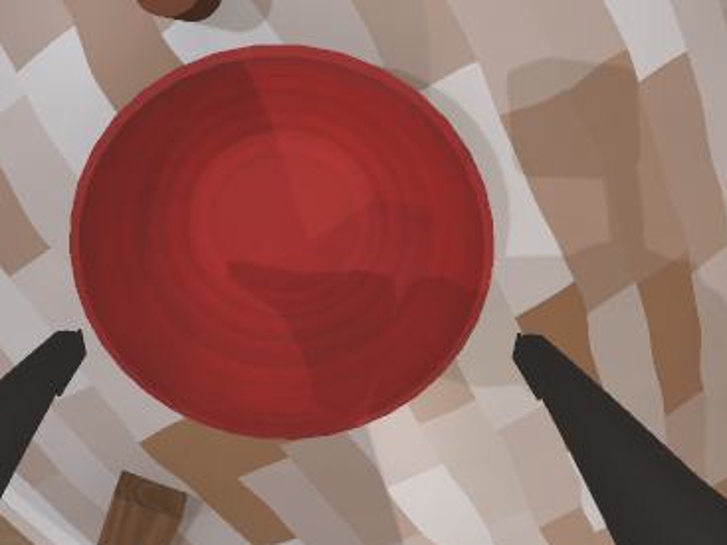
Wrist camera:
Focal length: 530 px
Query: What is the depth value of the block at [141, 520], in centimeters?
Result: From where the picture was taken, the block at [141, 520] is about 21.9 cm away.
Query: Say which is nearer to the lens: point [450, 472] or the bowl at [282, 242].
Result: Between point [450, 472] and the bowl at [282, 242], the lens is nearest to the bowl at [282, 242].
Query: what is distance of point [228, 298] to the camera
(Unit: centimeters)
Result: Point [228, 298] is at a depth of 18.7 cm.
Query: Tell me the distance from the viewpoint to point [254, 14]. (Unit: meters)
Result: From the viewpoint of this photo, point [254, 14] is 0.154 m away.
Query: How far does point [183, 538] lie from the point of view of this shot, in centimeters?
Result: Seen from the camera, point [183, 538] lies at a depth of 25.2 cm.
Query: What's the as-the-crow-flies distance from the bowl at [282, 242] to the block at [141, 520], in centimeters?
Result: The actual distance between the bowl at [282, 242] and the block at [141, 520] is close to 15.6 cm.
